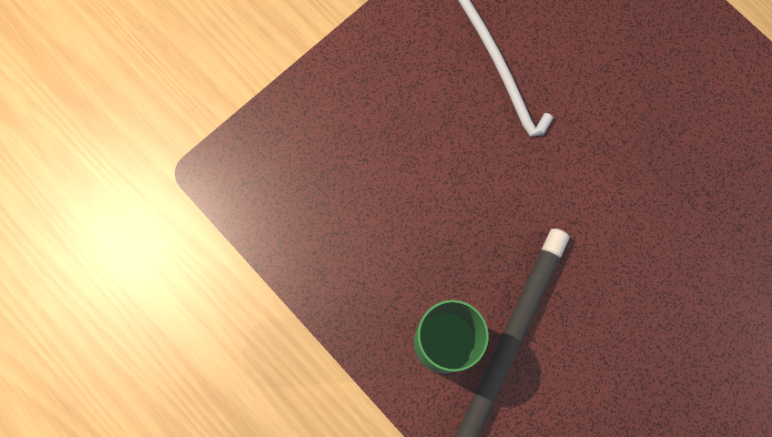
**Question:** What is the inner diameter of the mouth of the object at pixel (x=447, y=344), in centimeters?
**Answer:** ~3cm.

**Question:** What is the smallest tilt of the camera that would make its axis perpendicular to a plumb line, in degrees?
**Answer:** ~78 degrees.

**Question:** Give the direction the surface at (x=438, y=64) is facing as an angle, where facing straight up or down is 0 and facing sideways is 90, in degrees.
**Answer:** ~0 degrees.

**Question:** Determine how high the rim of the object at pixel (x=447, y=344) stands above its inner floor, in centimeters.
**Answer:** ~5cm.

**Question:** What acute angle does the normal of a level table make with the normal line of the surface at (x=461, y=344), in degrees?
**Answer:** ~0 degrees.

